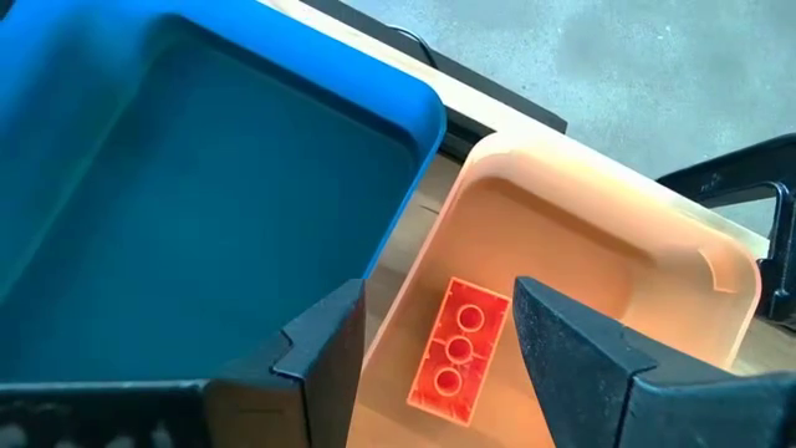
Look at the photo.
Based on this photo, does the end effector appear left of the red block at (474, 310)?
yes
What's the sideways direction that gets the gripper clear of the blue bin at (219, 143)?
right
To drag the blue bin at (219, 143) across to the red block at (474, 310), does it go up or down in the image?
down
